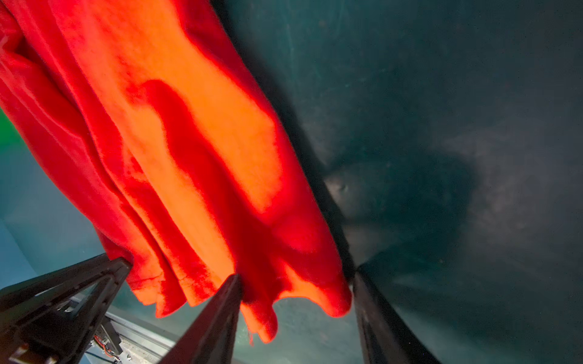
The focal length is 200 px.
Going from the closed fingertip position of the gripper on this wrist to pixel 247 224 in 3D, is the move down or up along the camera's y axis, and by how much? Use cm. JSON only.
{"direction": "up", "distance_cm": 2.8}

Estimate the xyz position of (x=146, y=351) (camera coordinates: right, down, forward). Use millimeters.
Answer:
(-202, 231, 284)

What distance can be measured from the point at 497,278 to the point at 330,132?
0.245ft

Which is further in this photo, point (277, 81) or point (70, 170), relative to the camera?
point (70, 170)

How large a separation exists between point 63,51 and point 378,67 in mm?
149

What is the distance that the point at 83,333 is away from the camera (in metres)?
0.159

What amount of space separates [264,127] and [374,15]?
0.048 m

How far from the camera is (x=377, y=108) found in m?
0.069

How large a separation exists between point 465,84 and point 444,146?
0.017m

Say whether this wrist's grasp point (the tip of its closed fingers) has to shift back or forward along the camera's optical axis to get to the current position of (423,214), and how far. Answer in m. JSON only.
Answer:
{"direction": "back", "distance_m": 0.020}

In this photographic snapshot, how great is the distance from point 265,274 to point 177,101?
83 millimetres

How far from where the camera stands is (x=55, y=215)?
250mm

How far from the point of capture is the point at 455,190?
6.7 centimetres

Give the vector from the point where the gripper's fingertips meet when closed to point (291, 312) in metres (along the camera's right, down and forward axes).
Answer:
(0.002, 0.027, 0.029)

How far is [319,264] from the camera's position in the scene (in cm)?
8.8

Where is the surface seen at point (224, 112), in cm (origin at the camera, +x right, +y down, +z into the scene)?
(-2.6, -2.3, 8.1)

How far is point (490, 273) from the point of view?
2.79 inches

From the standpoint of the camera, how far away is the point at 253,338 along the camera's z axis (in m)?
0.150

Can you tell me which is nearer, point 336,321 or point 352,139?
point 352,139

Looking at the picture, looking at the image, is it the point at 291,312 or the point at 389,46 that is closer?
the point at 389,46

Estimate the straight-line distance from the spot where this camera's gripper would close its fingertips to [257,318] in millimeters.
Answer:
21

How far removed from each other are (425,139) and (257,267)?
85 mm

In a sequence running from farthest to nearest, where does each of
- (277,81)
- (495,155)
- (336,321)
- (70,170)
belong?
1. (70,170)
2. (336,321)
3. (277,81)
4. (495,155)

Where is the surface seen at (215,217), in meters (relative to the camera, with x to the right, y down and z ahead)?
(-0.034, 0.018, 0.092)

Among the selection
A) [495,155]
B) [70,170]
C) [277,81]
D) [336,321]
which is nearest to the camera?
[495,155]

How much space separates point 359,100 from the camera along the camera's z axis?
0.070m

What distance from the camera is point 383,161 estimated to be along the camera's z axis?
0.242ft
